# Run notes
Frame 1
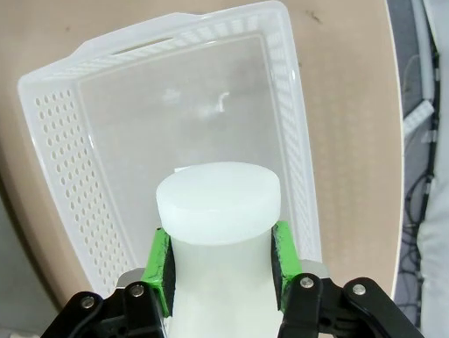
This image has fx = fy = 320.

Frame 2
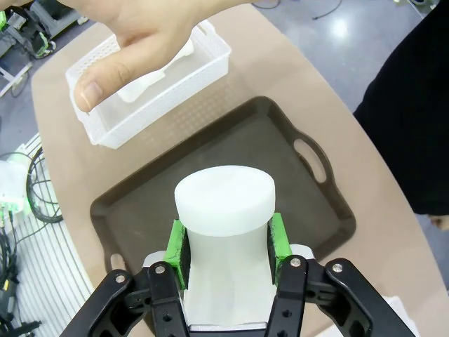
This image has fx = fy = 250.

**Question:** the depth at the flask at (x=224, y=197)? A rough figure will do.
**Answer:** 122 mm.

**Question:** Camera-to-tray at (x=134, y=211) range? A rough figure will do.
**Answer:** 432 mm.

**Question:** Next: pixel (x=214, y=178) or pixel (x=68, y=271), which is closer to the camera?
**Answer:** Pixel (x=214, y=178).

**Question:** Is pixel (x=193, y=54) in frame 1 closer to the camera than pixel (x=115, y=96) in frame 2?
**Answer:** Yes.

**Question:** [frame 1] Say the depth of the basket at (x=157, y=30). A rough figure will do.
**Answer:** 198 mm.

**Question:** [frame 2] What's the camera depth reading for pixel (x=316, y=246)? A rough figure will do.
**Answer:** 390 mm.

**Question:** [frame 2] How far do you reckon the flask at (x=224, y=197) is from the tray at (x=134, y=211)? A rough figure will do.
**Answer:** 354 mm.

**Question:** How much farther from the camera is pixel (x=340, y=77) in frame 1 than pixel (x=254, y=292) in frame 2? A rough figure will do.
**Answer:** 145 mm.

